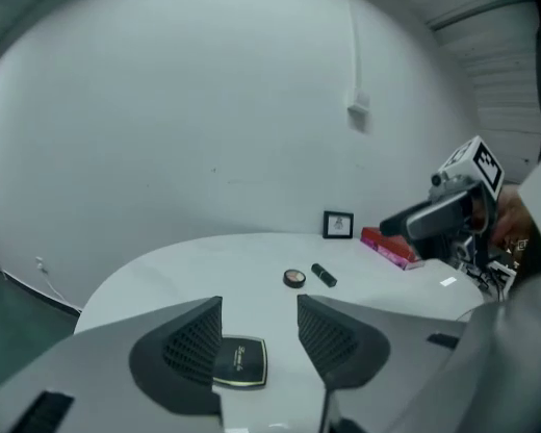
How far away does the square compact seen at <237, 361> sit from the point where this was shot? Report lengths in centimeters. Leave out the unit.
13.9
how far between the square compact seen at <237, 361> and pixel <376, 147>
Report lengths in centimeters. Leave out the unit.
84.5
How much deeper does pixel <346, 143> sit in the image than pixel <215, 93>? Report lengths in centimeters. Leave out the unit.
14.7
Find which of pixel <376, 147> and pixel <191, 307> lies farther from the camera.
pixel <376, 147>
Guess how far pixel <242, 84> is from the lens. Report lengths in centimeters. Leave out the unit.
44.3
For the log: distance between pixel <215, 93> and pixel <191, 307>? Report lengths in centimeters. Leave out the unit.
60.6
